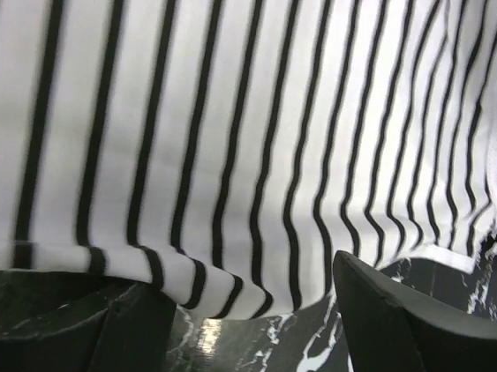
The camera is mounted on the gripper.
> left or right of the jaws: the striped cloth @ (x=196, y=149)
left
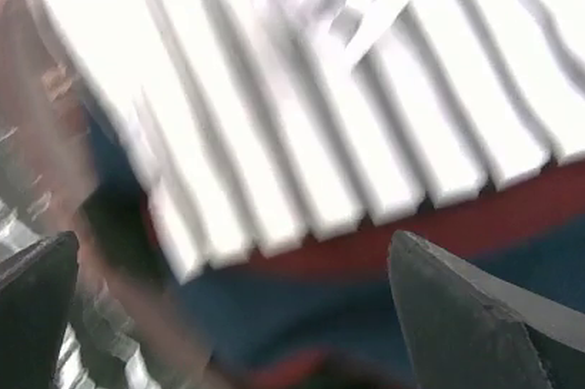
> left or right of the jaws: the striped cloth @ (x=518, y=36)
right
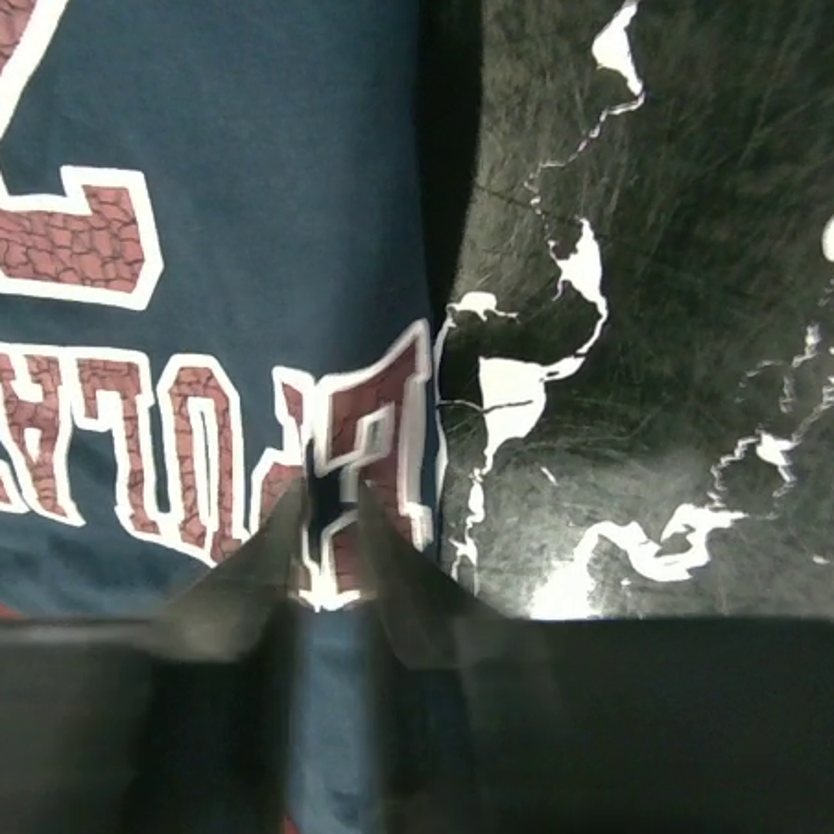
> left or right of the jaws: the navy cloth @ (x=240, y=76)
left
